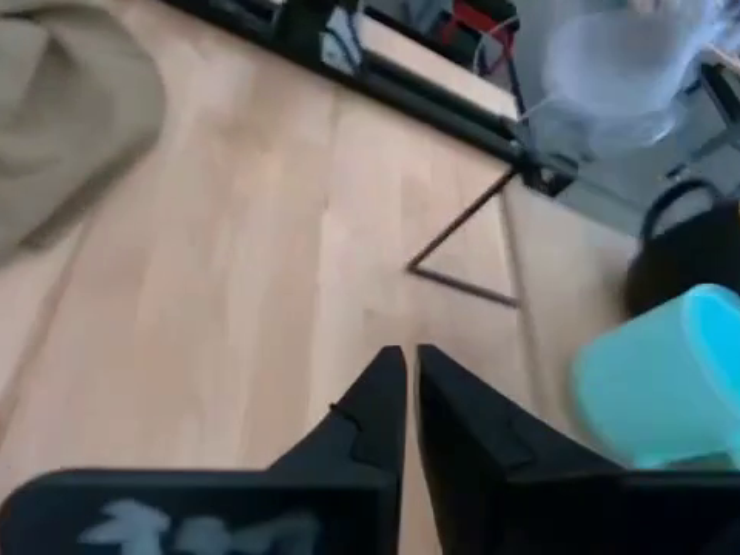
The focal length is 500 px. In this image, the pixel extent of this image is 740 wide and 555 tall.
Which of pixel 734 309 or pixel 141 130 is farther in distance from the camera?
pixel 141 130

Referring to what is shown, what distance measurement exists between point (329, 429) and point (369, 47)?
0.691 metres

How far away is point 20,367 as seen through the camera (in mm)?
303

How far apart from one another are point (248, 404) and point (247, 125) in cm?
28.8

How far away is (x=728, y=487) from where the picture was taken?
0.035m

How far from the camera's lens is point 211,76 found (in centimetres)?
51.4

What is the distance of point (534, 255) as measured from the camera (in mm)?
377

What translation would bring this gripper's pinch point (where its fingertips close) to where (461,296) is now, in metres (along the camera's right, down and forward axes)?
(0.090, 0.002, 0.427)

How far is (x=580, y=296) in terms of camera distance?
37.9 centimetres

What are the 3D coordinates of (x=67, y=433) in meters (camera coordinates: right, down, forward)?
(-0.186, 0.096, 0.298)

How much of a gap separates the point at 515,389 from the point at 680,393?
25.5 centimetres

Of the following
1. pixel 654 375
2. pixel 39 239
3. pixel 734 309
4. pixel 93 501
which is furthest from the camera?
pixel 39 239

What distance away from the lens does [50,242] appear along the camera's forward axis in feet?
1.142

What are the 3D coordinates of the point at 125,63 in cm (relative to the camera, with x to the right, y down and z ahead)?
(-21.3, -18.6, 42.6)

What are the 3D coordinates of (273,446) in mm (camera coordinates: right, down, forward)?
(-70, 122, 358)

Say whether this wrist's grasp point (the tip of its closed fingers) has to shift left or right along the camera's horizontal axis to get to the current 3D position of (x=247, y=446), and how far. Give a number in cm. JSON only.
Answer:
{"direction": "left", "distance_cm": 9.5}

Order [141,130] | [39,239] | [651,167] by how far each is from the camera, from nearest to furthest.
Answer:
[39,239] < [141,130] < [651,167]

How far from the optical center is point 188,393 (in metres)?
0.347

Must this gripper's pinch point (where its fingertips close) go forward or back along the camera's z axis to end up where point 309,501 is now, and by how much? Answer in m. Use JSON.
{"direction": "back", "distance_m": 0.075}

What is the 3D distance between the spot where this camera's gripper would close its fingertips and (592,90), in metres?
0.190

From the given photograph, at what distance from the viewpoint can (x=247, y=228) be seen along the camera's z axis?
442 mm

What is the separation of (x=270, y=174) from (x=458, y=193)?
0.251 meters

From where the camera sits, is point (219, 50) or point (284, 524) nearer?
point (284, 524)

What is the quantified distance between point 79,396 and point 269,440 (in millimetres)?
129

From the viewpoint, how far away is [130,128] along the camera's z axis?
389mm

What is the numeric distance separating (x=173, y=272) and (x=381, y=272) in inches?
7.84

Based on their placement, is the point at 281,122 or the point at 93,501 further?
the point at 281,122
